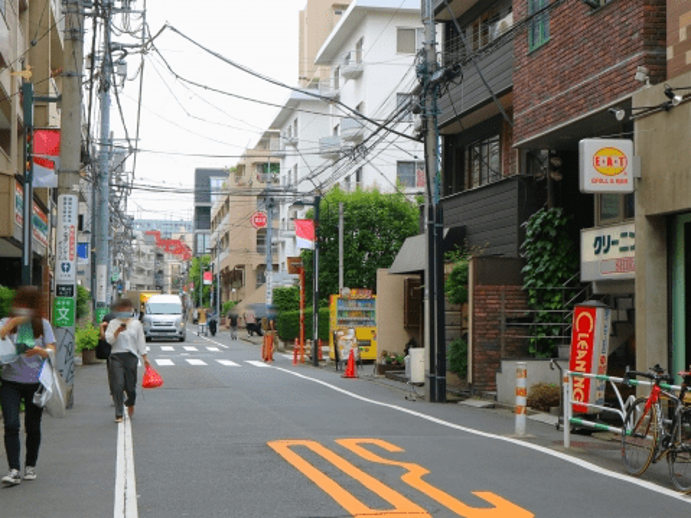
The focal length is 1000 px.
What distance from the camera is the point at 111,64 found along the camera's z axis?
2728cm

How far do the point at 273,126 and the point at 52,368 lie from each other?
70744 millimetres

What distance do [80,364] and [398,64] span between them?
3087 cm

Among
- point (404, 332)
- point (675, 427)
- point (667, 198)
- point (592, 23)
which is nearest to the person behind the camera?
point (675, 427)

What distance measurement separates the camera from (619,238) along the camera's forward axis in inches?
670

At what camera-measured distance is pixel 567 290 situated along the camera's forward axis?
20.6m

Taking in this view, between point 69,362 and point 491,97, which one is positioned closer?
point 69,362

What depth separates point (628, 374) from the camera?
11122 millimetres

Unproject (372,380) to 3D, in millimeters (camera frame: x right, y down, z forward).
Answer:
(757, 3339, 27648)

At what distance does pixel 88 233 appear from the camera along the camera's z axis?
52.0 meters

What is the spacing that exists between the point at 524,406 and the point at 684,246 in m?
3.32

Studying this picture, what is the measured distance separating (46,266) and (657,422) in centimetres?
1378

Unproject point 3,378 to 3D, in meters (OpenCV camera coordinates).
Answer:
(-3.22, 1.13, 9.51)

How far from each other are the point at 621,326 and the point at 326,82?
4996cm

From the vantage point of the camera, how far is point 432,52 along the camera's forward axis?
2132 centimetres

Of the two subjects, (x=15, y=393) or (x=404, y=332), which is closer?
(x=15, y=393)

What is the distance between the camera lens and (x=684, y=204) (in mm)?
13664

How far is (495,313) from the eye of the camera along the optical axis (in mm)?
21380

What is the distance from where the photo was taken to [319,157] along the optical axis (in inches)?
2740

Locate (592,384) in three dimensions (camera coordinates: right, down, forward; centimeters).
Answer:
(333, 169, 1349)

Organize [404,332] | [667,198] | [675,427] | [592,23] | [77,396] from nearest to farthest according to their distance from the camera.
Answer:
[675,427], [667,198], [592,23], [77,396], [404,332]

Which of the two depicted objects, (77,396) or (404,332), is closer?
(77,396)

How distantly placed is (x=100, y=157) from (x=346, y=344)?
1151 centimetres
